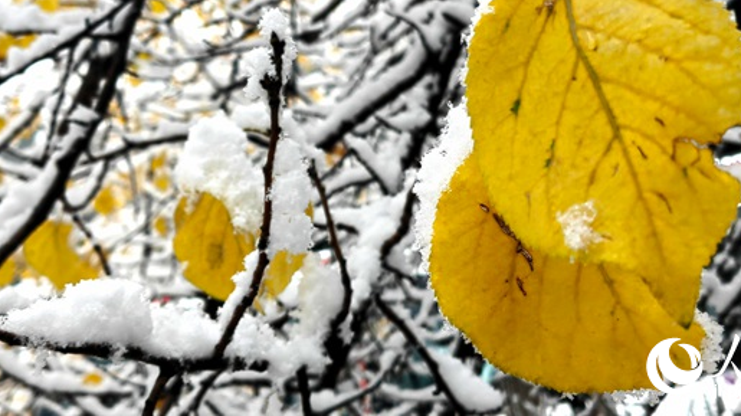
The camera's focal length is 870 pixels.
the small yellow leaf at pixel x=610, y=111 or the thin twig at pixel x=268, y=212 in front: small yellow leaf
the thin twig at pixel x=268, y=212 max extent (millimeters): 80
